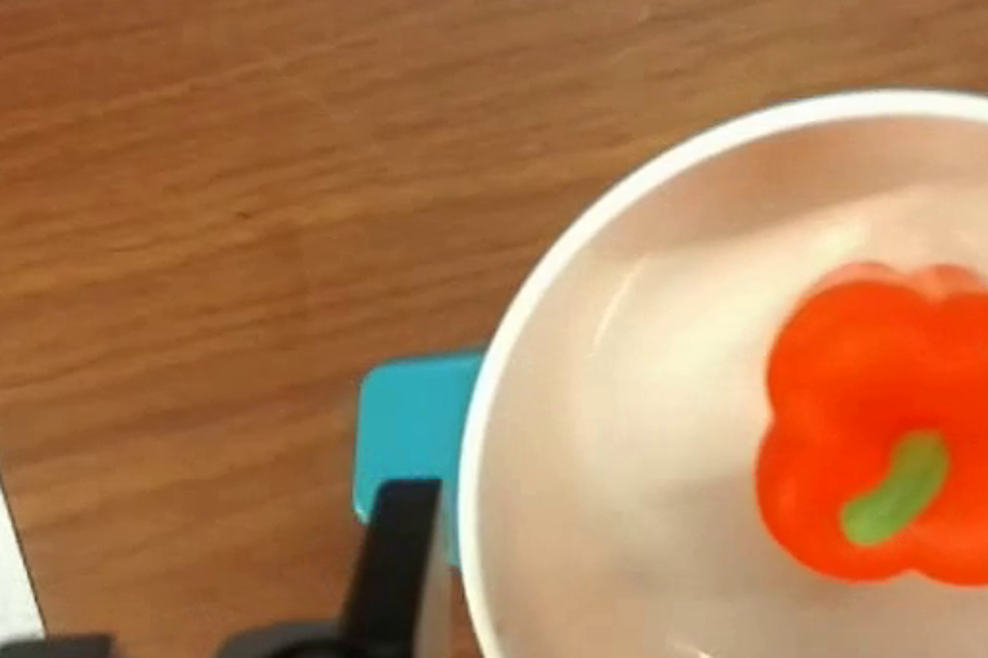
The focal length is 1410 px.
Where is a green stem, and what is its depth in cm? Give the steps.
Location: (896, 491)
Opposite edges: (852, 544), (942, 441)
Span in pixels = sqrt((942 - 852)**2 + (544 - 441)**2) = 137 px
True span ~ 2.0 cm
Distance from the camera = focal length * true span / span in pixels = 1410 * 2.0 / 137 = 20.6 cm
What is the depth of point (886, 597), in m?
0.259
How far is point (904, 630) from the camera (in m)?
0.256
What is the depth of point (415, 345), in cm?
28.3
